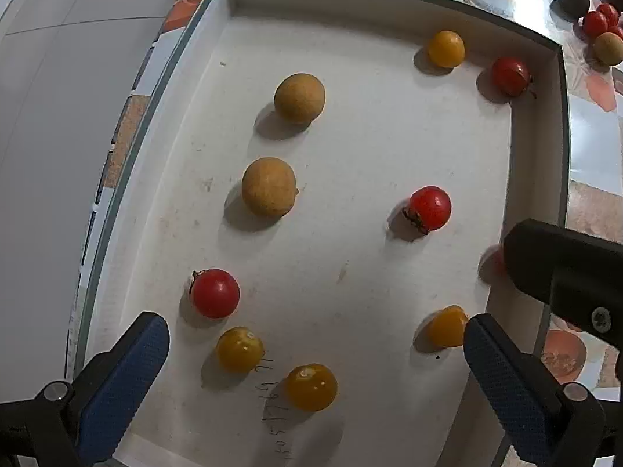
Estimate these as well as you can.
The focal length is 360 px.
Does the red cherry tomato at x=213, y=291 appear somewhere other than left of the photo's centre? no
Would the centre of the photo get closer to the red cherry tomato at x=213, y=291 if the red cherry tomato at x=213, y=291 were nudged slightly rightward? yes
